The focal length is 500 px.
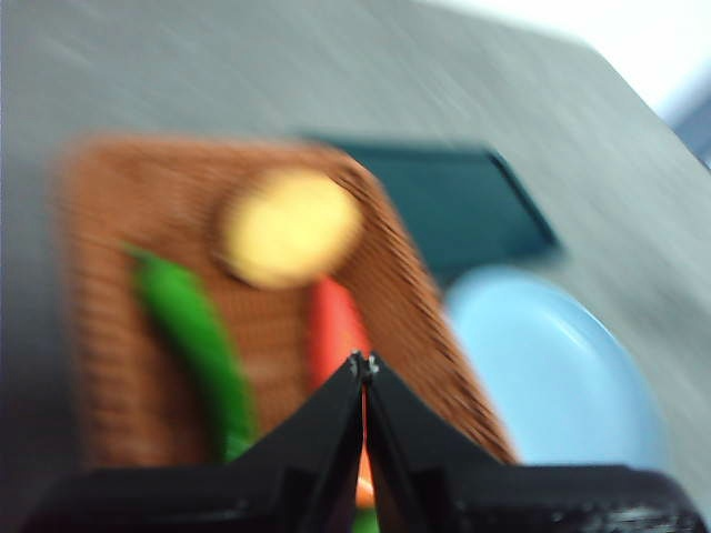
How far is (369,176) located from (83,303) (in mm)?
207

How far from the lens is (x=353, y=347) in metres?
0.309

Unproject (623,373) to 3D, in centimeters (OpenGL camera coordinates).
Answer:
(22.3, -9.2, -43.6)

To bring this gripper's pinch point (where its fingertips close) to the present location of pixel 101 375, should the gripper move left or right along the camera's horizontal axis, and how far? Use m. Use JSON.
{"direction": "left", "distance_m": 0.110}

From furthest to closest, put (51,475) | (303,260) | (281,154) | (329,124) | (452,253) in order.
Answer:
(329,124) > (452,253) > (281,154) > (303,260) > (51,475)

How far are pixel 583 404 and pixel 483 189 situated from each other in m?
0.233

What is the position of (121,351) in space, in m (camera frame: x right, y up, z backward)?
(-0.107, -0.037, -0.224)

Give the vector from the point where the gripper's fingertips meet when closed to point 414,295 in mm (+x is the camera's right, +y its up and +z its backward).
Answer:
(33, 8, -188)

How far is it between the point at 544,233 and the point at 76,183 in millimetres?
434

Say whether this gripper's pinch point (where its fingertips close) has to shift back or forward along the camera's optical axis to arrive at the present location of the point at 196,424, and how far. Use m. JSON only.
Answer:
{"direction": "forward", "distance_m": 0.126}

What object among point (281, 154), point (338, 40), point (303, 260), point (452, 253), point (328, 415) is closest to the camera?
point (328, 415)

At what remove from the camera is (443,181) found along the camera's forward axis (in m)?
0.505

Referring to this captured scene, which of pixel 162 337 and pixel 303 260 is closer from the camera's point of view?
pixel 162 337

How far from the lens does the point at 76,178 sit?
259mm

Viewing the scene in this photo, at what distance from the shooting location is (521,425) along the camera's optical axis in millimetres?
374

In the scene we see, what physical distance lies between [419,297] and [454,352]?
4.2 centimetres

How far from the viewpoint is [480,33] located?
2.664ft

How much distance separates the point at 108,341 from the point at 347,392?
0.517 ft

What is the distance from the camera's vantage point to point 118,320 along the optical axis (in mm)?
233

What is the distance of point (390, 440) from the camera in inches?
3.42

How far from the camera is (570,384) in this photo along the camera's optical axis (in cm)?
42.0

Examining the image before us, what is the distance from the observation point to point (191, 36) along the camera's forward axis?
478mm

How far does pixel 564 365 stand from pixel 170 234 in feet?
1.084

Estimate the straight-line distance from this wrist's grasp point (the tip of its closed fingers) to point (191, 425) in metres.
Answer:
0.161

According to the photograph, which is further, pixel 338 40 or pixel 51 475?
pixel 338 40

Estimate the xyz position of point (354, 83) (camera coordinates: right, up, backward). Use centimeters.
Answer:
(-1.0, 20.1, -55.2)

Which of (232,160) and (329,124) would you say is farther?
(329,124)
